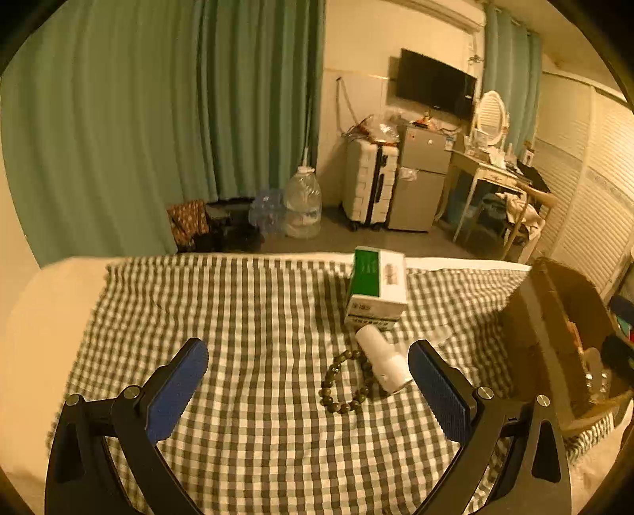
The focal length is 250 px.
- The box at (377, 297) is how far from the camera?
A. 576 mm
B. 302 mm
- B.
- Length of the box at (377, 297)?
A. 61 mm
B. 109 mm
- B.
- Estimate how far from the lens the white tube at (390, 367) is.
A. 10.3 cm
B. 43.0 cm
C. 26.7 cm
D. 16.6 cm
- C.
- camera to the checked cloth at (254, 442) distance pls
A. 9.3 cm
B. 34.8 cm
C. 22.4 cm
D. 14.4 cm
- C.
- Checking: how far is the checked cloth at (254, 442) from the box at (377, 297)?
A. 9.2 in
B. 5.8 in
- A.
